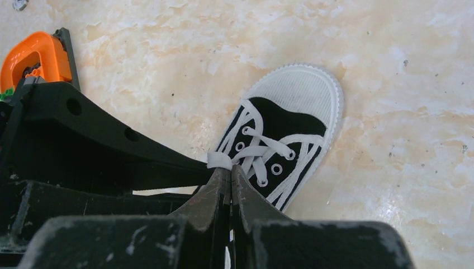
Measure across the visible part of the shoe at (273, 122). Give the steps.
Physical span: about 8.5 cm
Edges: (241, 102), (324, 155)
Span in pixels = sqrt((324 - 241)^2 + (155 - 102)^2) = 98 px
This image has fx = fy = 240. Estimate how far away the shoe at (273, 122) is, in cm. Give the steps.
Depth = focal length * physical span / span in pixels = 240 * 8.5 / 98 = 20.8 cm
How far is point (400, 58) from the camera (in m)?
0.22
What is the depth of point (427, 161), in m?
0.20
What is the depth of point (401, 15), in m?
0.22
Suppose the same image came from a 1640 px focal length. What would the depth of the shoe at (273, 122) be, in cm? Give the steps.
Depth = focal length * physical span / span in pixels = 1640 * 8.5 / 98 = 142.2 cm
